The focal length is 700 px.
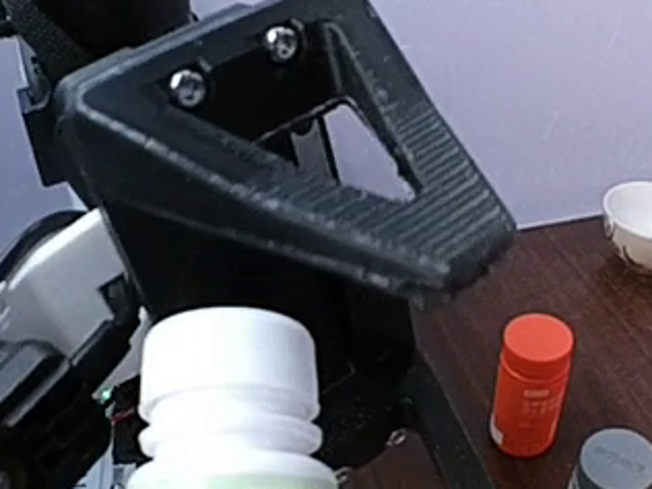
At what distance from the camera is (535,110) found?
2.600 ft

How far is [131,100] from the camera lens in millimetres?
118

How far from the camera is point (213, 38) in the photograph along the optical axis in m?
0.126

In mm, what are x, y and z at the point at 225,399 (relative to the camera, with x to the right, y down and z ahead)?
(-12, 19, 86)

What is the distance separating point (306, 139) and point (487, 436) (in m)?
0.440

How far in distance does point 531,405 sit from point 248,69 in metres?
0.426

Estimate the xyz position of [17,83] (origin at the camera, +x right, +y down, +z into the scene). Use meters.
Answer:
(-0.316, -0.169, 0.662)

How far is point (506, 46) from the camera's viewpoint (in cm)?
74.4

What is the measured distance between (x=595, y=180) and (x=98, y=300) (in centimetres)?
80.9

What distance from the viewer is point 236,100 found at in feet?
0.425

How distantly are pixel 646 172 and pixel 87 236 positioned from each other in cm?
86.2

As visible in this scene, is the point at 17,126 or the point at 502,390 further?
the point at 17,126

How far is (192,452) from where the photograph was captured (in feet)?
0.268

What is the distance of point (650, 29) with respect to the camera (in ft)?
2.509

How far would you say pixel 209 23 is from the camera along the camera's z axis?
13.0 centimetres

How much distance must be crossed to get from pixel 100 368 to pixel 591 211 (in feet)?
2.712

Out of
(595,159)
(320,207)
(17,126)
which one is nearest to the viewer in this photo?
(320,207)

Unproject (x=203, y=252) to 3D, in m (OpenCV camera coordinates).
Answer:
(-0.027, 0.002, 0.152)

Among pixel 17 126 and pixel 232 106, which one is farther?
pixel 17 126

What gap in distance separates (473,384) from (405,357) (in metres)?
0.416

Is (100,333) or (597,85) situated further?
(597,85)

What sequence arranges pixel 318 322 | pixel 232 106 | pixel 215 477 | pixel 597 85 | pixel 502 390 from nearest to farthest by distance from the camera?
pixel 215 477 < pixel 232 106 < pixel 318 322 < pixel 502 390 < pixel 597 85

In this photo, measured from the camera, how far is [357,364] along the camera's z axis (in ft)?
0.659
